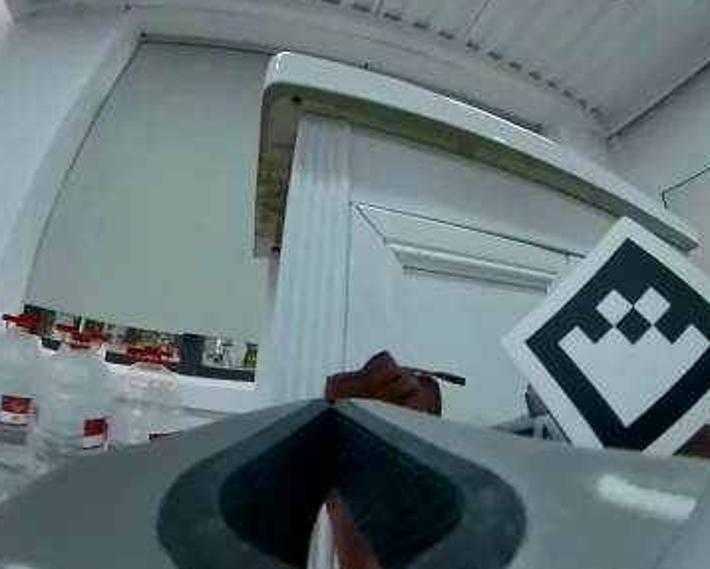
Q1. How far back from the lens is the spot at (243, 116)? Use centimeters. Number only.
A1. 162.0

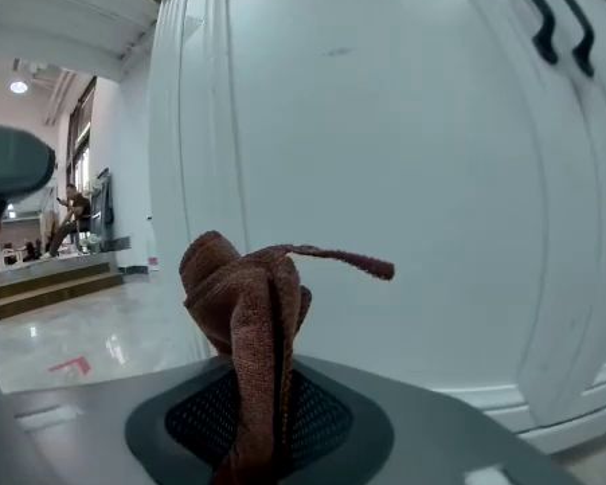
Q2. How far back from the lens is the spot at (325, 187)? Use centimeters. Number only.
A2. 11.5

